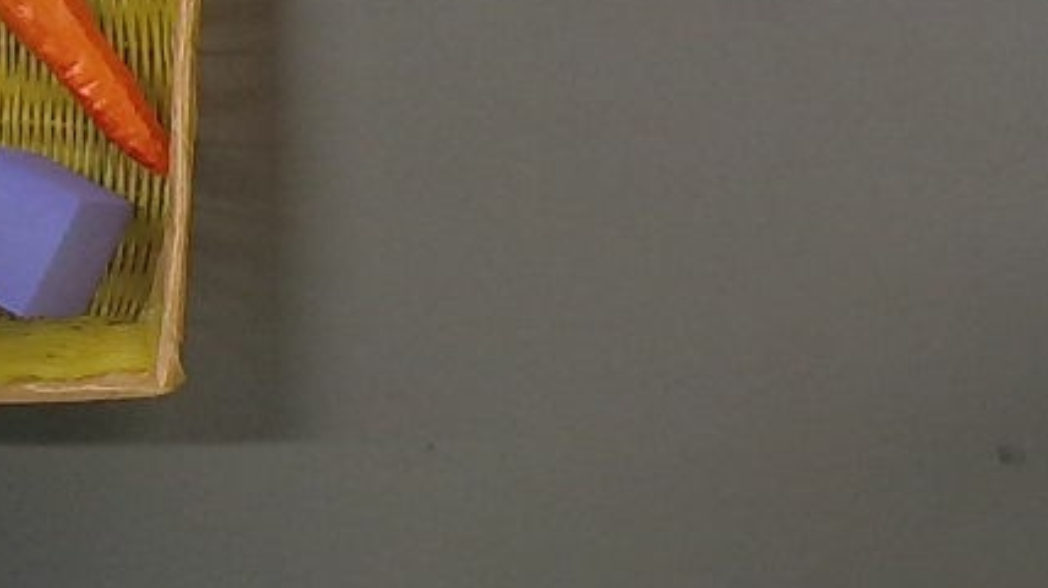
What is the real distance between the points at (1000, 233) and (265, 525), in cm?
39.6
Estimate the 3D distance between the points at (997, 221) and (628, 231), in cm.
18.6
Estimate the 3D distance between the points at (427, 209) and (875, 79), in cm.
23.6
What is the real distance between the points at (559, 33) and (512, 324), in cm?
14.8
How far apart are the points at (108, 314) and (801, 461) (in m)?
0.35
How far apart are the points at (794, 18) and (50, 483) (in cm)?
43.8
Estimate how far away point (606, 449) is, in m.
0.84
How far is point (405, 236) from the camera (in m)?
0.84
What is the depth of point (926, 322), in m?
0.84
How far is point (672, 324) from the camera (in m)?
0.84
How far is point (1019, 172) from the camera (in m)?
0.85
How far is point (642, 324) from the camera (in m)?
0.84
